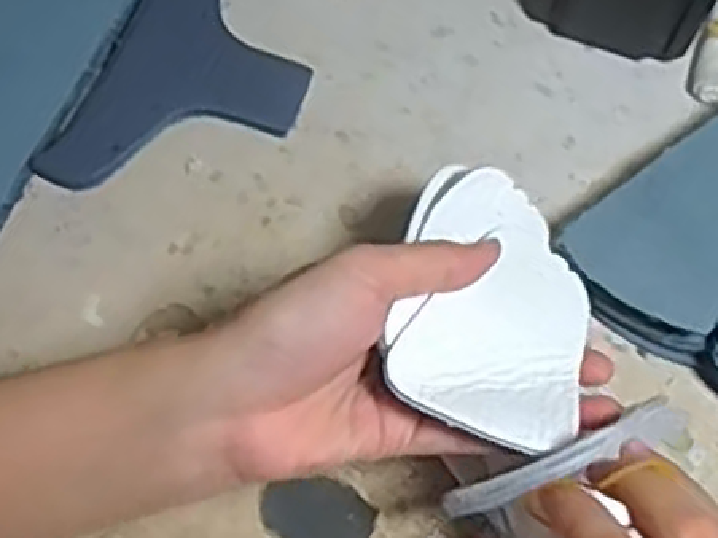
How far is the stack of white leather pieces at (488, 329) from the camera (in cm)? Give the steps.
Endpoints: (486, 167), (486, 445)
Actual size ≈ 9.3 cm
Size in the image = 445 − 167 = 278 px
Focal length ≈ 1080 px
Depth = focal length × actual size / size in the image = 1080 × 9.3 / 278 = 36.1 cm
